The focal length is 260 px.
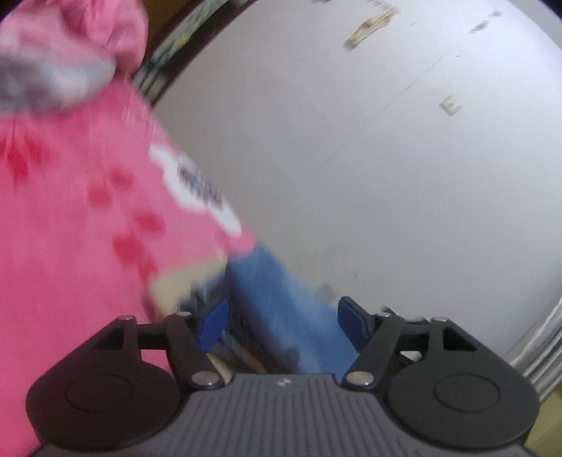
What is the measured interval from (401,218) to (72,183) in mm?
1081

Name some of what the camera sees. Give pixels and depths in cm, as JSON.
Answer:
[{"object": "pink floral blanket", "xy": [70, 229], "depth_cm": 19.0}, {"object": "beige garment", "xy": [176, 285], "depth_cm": 21.1}, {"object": "white wall", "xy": [369, 141], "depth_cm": 101.7}]

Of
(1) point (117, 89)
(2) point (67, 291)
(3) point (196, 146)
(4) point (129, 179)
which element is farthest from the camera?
(3) point (196, 146)

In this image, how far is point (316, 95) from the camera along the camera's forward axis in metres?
1.078

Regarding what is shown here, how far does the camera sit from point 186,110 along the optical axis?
4.410ft

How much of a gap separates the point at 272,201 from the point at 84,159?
95.3 cm

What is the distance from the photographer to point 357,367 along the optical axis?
0.064 m

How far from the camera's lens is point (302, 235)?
3.780 feet

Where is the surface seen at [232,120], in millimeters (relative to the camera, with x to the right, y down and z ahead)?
(-274, -616, 1237)

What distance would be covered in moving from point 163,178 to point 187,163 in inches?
5.71

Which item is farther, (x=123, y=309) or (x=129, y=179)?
(x=129, y=179)

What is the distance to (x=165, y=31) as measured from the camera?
145.2cm

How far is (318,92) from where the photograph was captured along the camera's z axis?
1074 millimetres

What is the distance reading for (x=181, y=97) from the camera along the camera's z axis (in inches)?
53.57

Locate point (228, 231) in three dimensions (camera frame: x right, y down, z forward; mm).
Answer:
(-101, -9, 455)

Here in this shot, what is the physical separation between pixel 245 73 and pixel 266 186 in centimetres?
67.9

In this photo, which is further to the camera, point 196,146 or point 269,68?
point 196,146

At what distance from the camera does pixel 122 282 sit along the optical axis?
0.209m
